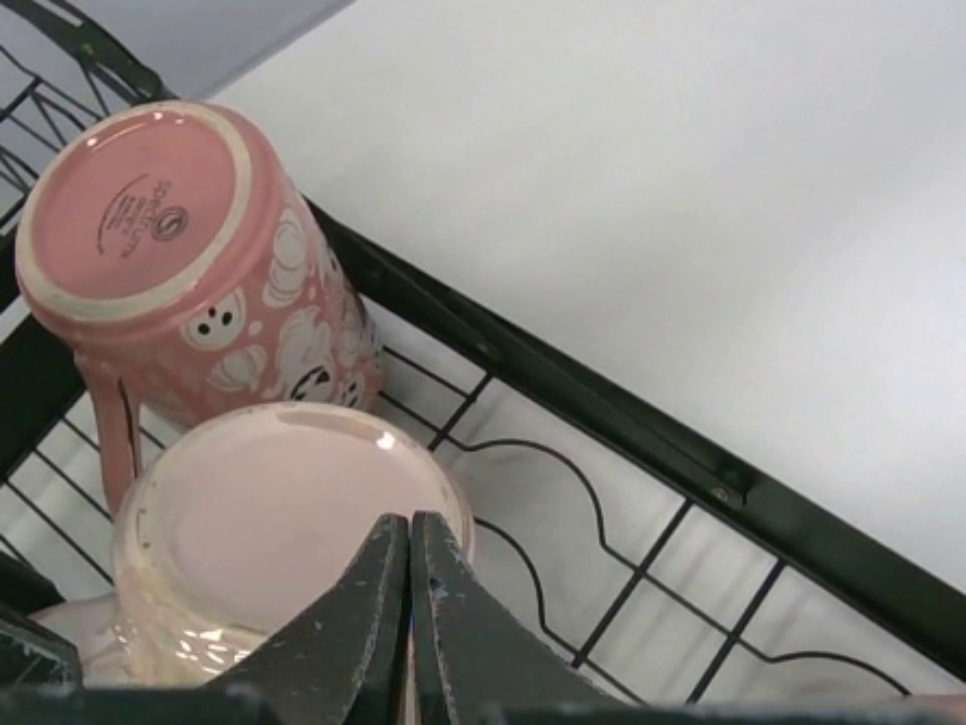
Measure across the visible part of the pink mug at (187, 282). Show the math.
Physical size ~ 8.1 cm
Opposite edges: (61, 336), (317, 228)
Size in pixels = sqrt((317 - 61)**2 + (336 - 228)**2) = 278 px
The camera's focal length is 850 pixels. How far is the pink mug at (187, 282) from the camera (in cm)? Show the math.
Depth = focal length * physical size / size in pixels = 850 * 8.1 / 278 = 24.8 cm
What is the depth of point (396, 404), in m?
0.338
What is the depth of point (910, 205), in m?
0.349
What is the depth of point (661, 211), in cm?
37.3
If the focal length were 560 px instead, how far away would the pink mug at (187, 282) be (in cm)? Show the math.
Depth = focal length * physical size / size in pixels = 560 * 8.1 / 278 = 16.3 cm
